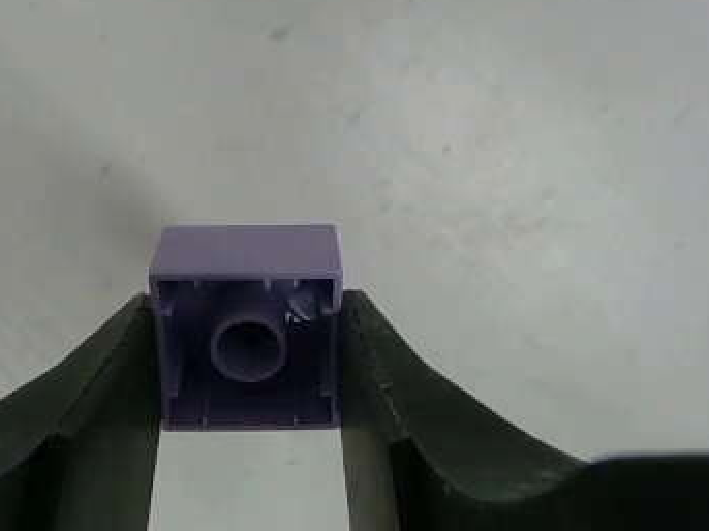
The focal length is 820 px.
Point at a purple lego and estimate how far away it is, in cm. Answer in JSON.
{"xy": [247, 294], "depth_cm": 13.5}
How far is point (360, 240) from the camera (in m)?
0.243
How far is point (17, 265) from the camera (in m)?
0.236
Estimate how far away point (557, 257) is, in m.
0.248
